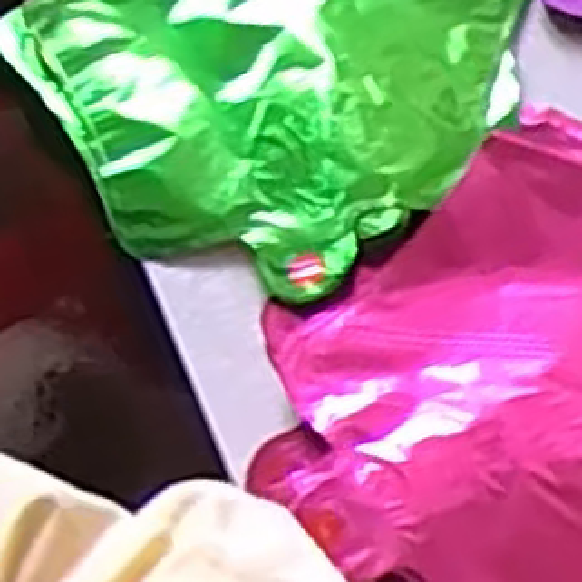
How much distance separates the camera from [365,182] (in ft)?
1.893

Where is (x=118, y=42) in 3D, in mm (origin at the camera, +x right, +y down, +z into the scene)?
(-85, -123, 645)

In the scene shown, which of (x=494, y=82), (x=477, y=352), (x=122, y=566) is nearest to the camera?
(x=122, y=566)

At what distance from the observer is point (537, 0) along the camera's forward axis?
64.9cm

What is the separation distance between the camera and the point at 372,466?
0.507 metres

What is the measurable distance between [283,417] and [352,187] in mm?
110

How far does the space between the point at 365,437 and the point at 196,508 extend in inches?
5.16

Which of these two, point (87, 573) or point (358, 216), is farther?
point (358, 216)

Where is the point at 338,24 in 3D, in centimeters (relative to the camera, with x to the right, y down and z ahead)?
(2.3, -13.4, 64.6)

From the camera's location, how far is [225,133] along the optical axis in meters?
0.615

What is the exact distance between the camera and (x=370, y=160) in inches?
23.06

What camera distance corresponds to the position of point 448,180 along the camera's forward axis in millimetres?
578

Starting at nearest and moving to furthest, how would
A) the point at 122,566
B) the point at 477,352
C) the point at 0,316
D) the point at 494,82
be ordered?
the point at 122,566, the point at 477,352, the point at 494,82, the point at 0,316

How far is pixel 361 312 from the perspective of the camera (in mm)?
550

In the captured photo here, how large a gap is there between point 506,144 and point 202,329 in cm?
16.3

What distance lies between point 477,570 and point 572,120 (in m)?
0.230

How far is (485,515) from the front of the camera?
49.5 centimetres

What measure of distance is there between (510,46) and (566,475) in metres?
0.233

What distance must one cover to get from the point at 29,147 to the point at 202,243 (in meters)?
0.698

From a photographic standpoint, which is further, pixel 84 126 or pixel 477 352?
pixel 84 126

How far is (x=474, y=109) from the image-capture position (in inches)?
23.82

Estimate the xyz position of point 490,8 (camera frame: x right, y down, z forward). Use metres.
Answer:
(0.101, -0.144, 0.646)

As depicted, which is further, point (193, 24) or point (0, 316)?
point (0, 316)
